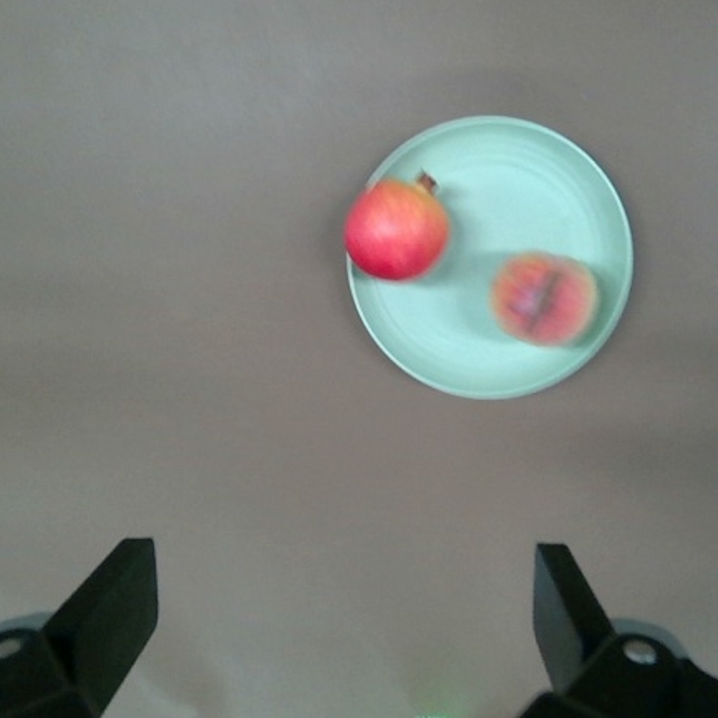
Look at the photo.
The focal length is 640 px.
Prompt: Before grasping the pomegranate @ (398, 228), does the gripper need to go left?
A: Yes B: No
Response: B

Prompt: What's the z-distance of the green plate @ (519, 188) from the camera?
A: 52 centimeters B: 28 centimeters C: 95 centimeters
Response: A

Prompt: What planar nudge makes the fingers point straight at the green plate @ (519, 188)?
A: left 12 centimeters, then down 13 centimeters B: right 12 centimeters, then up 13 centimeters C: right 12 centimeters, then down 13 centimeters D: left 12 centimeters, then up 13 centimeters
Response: B

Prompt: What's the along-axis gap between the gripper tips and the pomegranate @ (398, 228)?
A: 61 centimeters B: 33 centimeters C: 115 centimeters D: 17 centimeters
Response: B

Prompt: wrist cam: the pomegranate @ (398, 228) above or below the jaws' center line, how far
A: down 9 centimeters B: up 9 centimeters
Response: B

